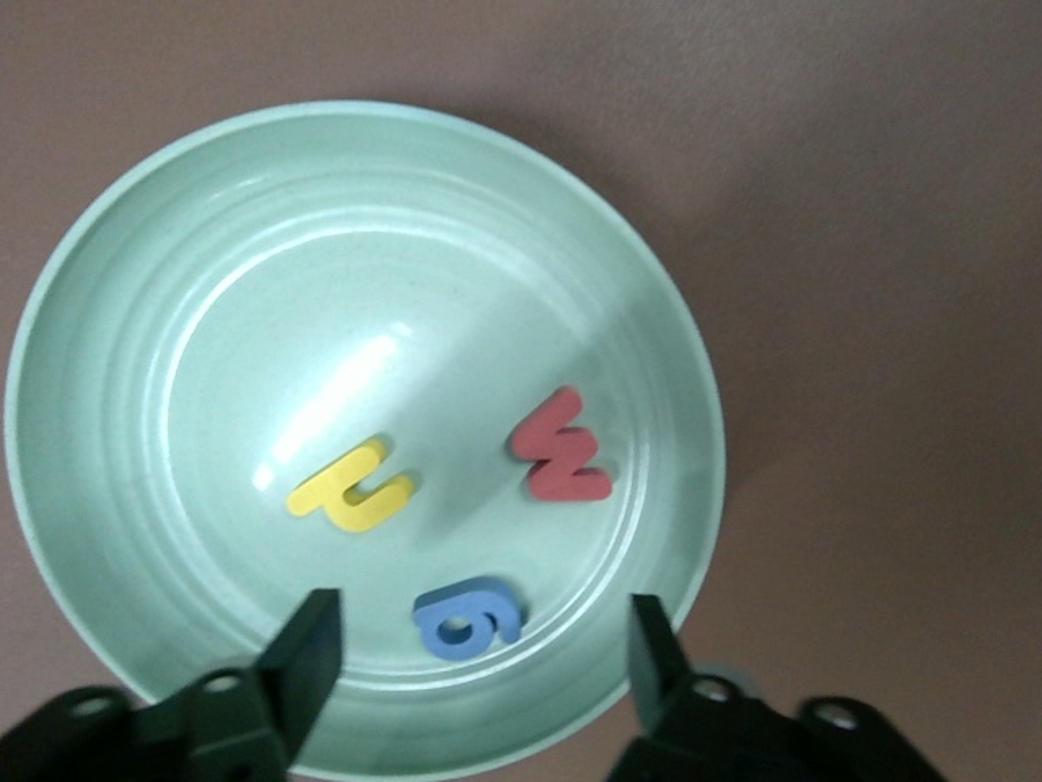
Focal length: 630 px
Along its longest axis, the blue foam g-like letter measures 3.5 cm.
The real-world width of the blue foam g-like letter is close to 2.5 cm.
